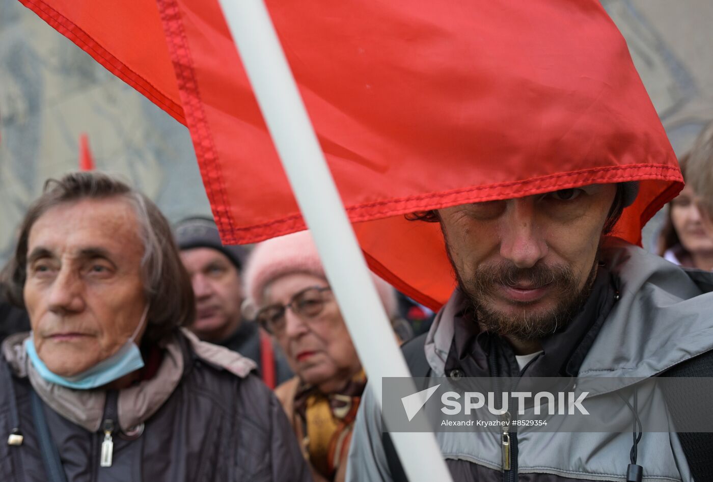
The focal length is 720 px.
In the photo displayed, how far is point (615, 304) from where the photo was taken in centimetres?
148

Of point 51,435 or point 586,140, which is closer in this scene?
point 586,140

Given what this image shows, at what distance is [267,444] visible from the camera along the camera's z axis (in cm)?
217

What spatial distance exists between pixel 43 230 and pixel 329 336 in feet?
3.67

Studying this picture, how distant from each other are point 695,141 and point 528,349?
1.12 meters

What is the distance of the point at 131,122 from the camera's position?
572cm

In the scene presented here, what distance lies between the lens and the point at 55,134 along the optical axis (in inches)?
246

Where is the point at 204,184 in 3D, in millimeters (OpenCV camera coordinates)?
(-259, -97, 1236)

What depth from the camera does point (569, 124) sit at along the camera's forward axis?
1313mm

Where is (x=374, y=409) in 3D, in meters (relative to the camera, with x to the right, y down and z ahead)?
(0.04, 0.41, 1.77)

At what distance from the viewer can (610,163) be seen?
1.33 metres

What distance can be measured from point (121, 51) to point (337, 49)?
0.51 m

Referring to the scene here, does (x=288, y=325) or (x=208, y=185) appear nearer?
(x=208, y=185)

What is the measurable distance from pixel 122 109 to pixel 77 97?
555mm

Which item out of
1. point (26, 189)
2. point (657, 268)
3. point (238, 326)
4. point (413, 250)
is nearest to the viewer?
point (657, 268)

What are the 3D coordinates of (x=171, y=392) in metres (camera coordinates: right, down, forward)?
(-0.56, 0.45, 2.18)

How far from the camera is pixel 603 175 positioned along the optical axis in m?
1.33

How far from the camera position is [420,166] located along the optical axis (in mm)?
1367

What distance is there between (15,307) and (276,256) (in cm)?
100

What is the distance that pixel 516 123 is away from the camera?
1325 mm

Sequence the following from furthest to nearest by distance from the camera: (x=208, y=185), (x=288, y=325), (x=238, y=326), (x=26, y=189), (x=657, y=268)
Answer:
(x=26, y=189) > (x=238, y=326) > (x=288, y=325) > (x=657, y=268) > (x=208, y=185)

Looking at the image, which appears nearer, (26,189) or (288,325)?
(288,325)

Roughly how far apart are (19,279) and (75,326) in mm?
409
